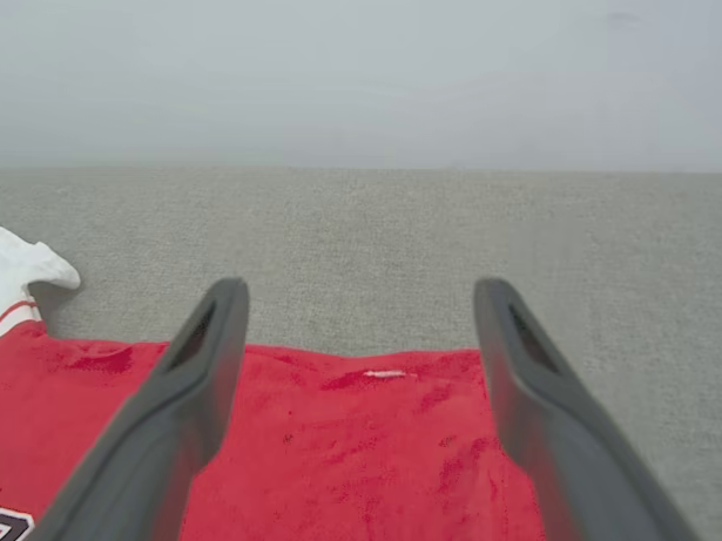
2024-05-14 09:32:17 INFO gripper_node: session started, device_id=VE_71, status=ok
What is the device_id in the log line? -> The device_id is VE_71.
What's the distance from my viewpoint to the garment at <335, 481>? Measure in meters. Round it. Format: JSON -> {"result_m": 0.25}
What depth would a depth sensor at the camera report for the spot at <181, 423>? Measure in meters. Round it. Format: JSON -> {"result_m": 0.08}
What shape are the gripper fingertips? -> Long with rounded tips
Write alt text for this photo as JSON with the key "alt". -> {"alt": "Two dark gripper fingers above a red and white cloth item on a grey textured surface"}
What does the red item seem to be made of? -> It seems to be made of soft fabric.
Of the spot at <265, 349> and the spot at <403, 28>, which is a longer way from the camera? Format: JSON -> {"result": "spot at <403, 28>"}
